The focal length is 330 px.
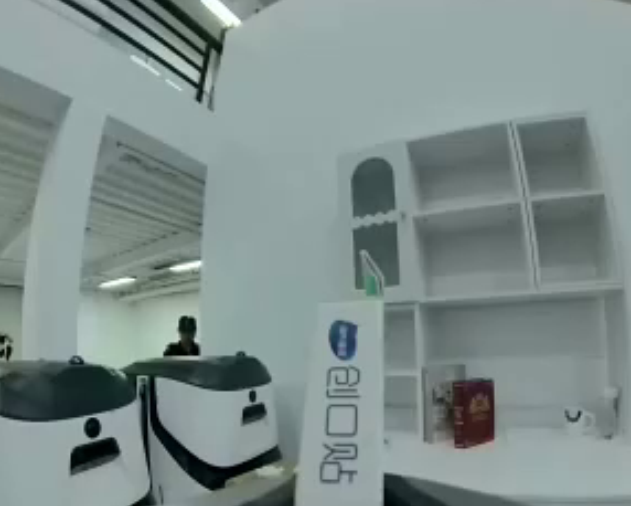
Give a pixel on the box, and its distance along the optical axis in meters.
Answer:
[343,476], 0.083 meters

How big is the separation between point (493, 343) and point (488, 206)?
0.541 metres

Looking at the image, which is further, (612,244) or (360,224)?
(360,224)

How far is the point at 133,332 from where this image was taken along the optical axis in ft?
20.157

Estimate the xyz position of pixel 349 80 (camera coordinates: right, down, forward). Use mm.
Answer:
(180, -988, 1836)

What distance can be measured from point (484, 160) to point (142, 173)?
8.759 feet

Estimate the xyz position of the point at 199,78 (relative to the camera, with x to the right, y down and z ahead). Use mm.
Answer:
(-955, -1445, 2614)

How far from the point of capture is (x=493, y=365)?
1154mm

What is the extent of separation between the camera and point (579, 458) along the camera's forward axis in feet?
2.158

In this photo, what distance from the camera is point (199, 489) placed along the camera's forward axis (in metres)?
0.997

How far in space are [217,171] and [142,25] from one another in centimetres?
132.8

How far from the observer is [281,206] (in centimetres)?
189.9

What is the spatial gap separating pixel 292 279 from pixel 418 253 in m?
0.761

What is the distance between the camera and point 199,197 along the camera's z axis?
329.9cm

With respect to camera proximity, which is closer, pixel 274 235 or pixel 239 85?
pixel 274 235

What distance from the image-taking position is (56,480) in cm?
57.5

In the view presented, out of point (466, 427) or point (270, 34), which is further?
point (270, 34)

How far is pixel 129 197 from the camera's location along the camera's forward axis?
3.196 metres
